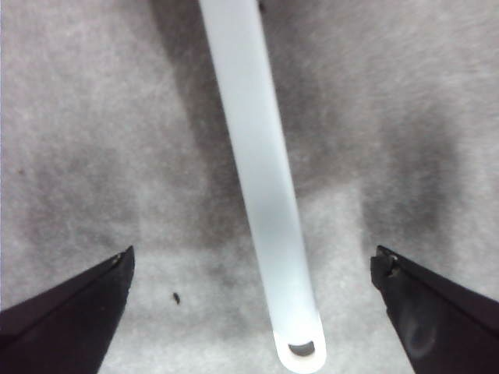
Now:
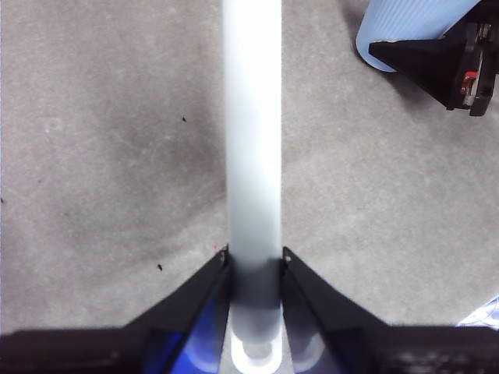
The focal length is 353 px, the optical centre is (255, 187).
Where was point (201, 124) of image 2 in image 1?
[296, 23]
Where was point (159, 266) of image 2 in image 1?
[175, 296]
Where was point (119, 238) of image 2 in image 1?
[111, 233]
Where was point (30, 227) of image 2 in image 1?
out of view
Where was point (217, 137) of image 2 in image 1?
[323, 58]
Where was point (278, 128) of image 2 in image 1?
moved
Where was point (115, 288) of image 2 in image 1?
hidden
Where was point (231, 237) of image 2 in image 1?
moved
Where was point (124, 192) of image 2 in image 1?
[128, 147]
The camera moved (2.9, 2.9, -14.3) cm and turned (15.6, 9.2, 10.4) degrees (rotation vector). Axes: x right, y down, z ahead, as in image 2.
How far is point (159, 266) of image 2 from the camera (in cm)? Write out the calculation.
Same point in image 1: (175, 296)
Lens distortion: small
Without the rotation = (175, 296) rotated by (-15.6, -9.2, -10.4) degrees = (131, 445)
Disparity in y = 445 - 266 = 179 px
Pixels from centre = 445 - 187 = 258 px
Depth = (focal length * move down - pixels from centre * move ahead) / disparity = (353 * 2.9 - 258 * (-14.3)) / 179 = (1023.7 - (-3689.4)) / 179 = 4713.1 / 179 = 26.3 cm
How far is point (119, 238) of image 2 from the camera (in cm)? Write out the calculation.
Same point in image 1: (111, 233)
Lens distortion: small
Without the rotation = (111, 233) rotated by (-15.6, -9.2, -10.4) degrees = (45, 383)
Disparity in y = 383 - 238 = 145 px
Pixels from centre = 383 - 187 = 196 px
Depth = (focal length * move down - pixels from centre * move ahead) / disparity = (353 * 2.9 - 196 * (-14.3)) / 145 = (1023.7 - (-2802.8)) / 145 = 3826.5 / 145 = 26.4 cm
